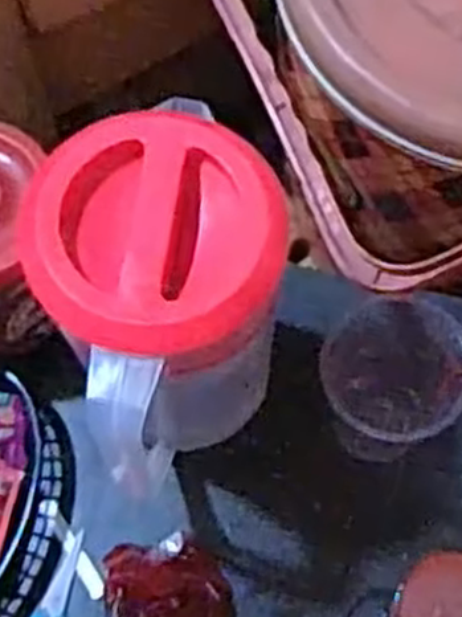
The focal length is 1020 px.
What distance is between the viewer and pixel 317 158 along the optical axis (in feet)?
2.14

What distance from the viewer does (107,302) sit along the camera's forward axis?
486 mm

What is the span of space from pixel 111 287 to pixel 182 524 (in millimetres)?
239

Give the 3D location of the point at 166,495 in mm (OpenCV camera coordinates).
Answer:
(-43, 125, 674)

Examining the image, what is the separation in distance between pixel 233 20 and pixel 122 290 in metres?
0.27

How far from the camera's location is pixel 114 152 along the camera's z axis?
51.6cm

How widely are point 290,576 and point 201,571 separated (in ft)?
0.21

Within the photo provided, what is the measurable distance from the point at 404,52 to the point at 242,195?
0.14 meters

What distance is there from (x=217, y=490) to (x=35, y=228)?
0.25 m

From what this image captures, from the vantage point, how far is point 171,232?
19.75 inches

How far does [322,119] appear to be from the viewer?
0.63 m

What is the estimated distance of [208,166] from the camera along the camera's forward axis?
0.51m

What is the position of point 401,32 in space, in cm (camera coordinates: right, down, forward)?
(9.6, -15.3, 57.8)

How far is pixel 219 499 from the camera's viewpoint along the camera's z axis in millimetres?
671

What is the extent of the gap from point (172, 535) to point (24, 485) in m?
0.10

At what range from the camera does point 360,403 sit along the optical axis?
67.6cm

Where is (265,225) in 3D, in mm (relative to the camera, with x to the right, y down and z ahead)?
(17, -39, 499)

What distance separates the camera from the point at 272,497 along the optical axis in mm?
676
